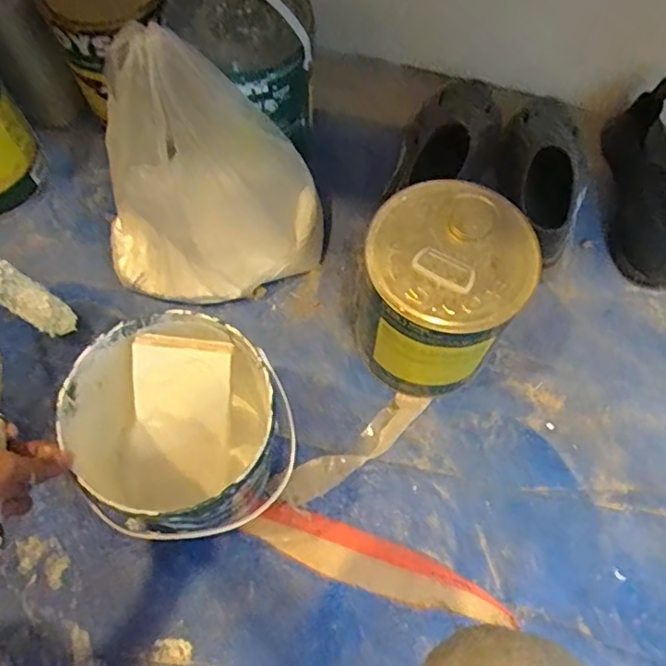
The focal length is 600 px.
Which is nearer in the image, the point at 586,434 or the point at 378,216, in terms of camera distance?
the point at 378,216

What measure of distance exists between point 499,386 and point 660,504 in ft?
0.699

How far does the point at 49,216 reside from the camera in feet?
2.596

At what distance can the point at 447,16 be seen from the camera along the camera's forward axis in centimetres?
84.2

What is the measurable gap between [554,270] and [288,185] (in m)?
0.362

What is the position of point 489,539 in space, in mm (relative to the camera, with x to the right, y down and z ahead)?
(169, 223, 654)

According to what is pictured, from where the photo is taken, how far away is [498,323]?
54.7 cm

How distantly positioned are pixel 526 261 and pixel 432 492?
27.9 cm

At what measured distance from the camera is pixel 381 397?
712 millimetres

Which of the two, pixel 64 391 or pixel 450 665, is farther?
pixel 64 391

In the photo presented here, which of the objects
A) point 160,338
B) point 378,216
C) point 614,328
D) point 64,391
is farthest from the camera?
point 614,328

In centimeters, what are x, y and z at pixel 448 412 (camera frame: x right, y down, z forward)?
(13.6, 9.4, 71.1)

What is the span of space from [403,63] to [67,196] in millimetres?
492

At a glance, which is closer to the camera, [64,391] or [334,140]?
[64,391]

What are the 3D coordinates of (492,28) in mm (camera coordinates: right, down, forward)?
(232, -445, 873)

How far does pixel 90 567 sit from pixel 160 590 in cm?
8.3

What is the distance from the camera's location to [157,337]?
526 mm

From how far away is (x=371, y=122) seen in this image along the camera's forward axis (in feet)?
2.736

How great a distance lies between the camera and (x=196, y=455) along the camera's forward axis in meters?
0.594

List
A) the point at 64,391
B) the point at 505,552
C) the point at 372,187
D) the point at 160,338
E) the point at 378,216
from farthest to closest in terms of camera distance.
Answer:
the point at 372,187, the point at 505,552, the point at 378,216, the point at 160,338, the point at 64,391

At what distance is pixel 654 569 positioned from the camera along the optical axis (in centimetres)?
64.5

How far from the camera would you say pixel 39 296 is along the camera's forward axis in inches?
22.57

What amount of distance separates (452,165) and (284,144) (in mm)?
212
